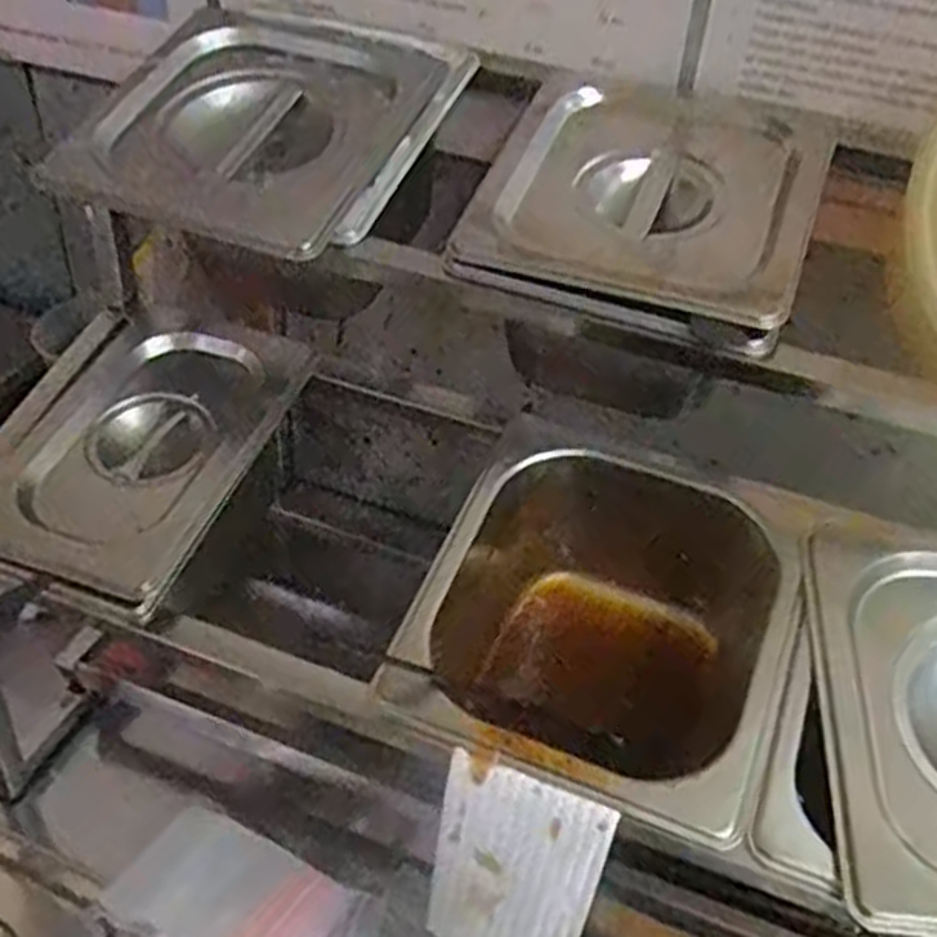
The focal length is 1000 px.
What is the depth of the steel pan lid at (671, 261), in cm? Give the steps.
Endpoints: (496, 158), (813, 229)
Actual size ≈ 16.5 cm
Size in pixels = sqrt((813 - 496)^2 + (229 - 158)^2) = 325 px
Depth = focal length * actual size / size in pixels = 1000 * 16.5 / 325 = 50.8 cm
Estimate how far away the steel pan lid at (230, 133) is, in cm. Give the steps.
Endpoints: (39, 177), (477, 57)
Actual size ≈ 24.8 cm
Size in pixels = sqrt((477 - 39)^2 + (177 - 57)^2) = 454 px
Depth = focal length * actual size / size in pixels = 1000 * 24.8 / 454 = 54.6 cm
